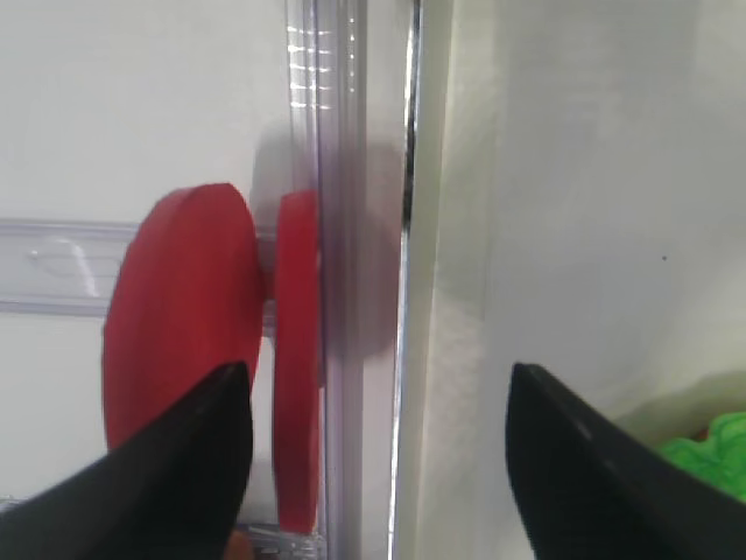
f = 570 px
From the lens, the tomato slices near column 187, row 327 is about 5 inches away.
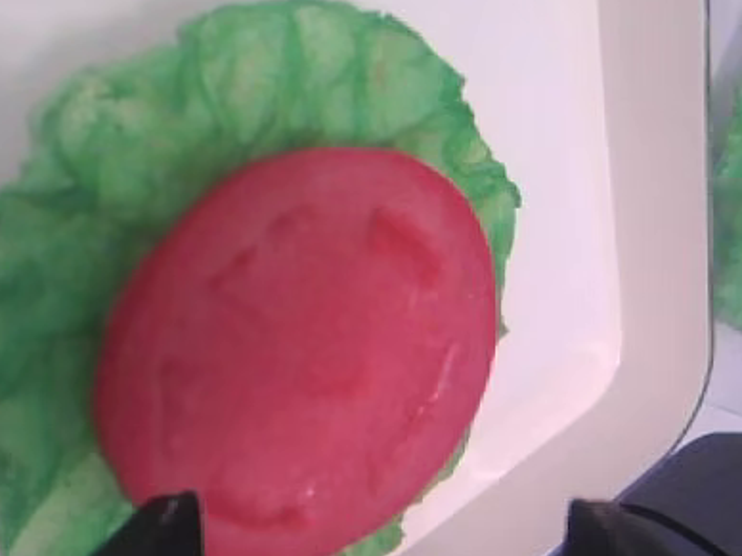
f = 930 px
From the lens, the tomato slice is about 6 inches away.
